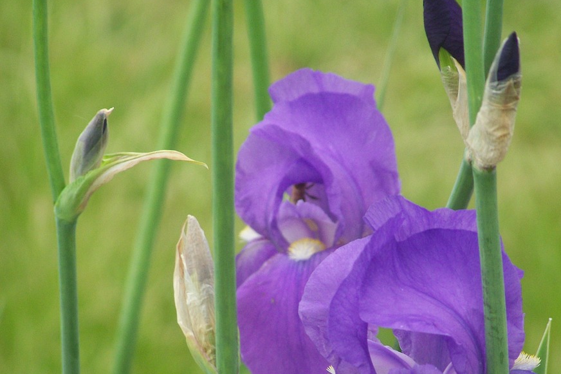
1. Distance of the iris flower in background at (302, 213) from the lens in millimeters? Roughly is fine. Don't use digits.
Five hundred twelve millimetres.
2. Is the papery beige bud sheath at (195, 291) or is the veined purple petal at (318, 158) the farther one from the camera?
The veined purple petal.
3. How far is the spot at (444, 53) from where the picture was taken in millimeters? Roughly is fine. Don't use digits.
Four hundred thirteen millimetres.
